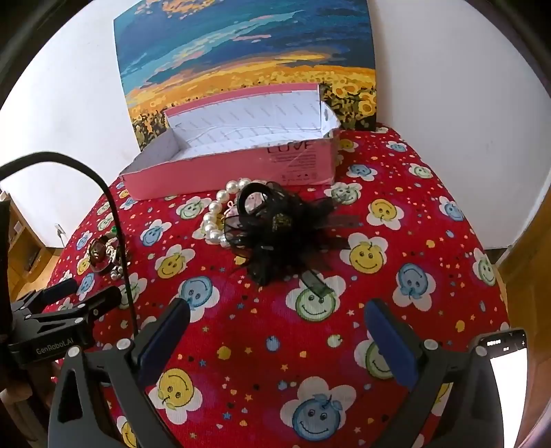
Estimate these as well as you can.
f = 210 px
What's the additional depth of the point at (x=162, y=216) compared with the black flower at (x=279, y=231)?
About 90 mm.
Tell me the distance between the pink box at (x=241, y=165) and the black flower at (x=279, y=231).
My estimate is 105 mm.
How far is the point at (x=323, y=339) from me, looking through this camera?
115 mm, roughly.
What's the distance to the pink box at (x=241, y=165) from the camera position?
Looks like 203 mm.
